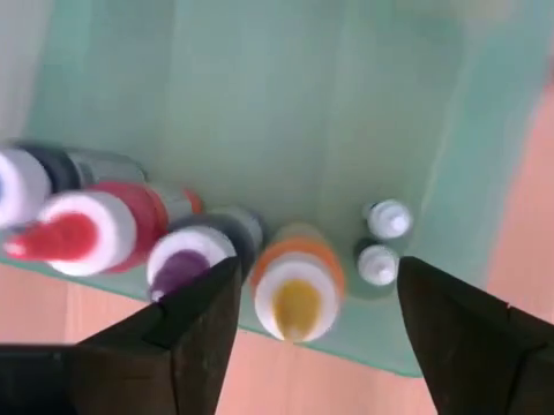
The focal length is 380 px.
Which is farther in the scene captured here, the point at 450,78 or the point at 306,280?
the point at 450,78

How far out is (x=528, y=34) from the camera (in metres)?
0.201

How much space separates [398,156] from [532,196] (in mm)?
79

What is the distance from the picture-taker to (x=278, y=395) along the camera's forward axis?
0.219 m

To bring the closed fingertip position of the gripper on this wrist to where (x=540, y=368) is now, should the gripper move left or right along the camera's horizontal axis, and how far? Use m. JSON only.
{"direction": "right", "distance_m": 0.025}

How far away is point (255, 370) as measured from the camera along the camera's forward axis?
21.9 centimetres

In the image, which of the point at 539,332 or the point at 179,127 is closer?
the point at 539,332

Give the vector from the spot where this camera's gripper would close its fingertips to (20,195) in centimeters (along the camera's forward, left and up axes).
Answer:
(0.8, 9.3, 2.4)

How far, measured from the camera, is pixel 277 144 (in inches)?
8.33

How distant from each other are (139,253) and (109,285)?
109mm

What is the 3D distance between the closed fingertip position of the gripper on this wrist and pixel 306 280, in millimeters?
8

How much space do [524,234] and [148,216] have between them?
0.658ft

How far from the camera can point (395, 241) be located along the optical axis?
210 millimetres

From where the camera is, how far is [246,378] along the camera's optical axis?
0.219m

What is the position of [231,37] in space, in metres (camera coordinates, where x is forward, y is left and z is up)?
(0.210, 0.025, 0.095)

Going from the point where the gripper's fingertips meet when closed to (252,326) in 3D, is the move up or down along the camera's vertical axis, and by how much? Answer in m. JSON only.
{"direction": "down", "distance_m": 0.049}

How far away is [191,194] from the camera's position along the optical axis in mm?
206

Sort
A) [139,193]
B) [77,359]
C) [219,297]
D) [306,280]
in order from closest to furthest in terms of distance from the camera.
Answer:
1. [77,359]
2. [219,297]
3. [306,280]
4. [139,193]

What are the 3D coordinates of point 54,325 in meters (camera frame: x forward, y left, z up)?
(0.224, 0.132, -0.071)

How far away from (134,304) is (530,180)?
9.39 inches

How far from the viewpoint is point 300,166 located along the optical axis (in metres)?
0.211

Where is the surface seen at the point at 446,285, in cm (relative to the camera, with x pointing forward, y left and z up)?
(8.4, -3.9, -1.8)

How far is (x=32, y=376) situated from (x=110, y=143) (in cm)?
20.2

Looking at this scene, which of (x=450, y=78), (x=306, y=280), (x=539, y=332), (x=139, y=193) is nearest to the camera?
(x=539, y=332)

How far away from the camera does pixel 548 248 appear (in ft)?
0.677

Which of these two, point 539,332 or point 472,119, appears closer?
point 539,332
